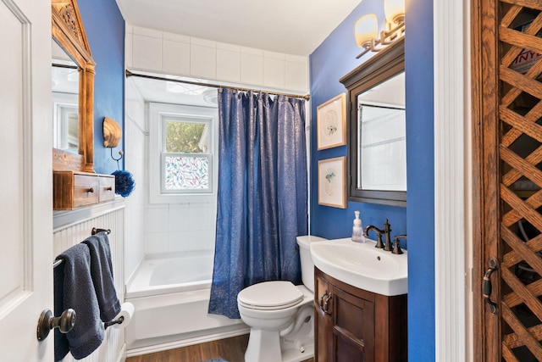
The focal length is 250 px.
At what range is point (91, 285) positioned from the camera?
887 millimetres

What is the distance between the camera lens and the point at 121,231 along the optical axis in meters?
1.67

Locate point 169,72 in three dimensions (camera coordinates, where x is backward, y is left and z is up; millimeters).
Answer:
(-1944, 793, 850)

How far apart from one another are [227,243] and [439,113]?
5.61ft

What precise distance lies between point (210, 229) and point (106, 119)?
1866mm

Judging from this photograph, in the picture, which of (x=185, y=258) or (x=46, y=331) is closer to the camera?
(x=46, y=331)

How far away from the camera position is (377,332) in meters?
1.01

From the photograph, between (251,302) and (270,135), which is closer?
(251,302)

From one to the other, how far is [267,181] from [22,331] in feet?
5.63

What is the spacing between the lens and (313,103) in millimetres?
2252

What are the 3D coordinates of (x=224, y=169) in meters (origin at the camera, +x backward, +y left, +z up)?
(-2.04, 0.38, 0.09)

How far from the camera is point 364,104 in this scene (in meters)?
1.61

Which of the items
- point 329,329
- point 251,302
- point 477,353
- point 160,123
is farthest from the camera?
point 160,123

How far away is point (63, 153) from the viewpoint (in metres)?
0.92

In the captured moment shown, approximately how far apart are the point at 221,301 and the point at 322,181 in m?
1.26

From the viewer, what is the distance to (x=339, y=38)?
1888 mm

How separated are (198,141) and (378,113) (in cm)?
211

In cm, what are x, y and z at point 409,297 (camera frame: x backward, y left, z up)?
(-85, -48, -40)

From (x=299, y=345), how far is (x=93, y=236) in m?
1.61

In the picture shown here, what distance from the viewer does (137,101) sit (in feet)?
7.62

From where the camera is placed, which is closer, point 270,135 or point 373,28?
point 373,28

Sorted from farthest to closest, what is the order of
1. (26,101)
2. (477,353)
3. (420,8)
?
(420,8) > (477,353) > (26,101)

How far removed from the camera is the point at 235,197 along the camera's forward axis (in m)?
2.01
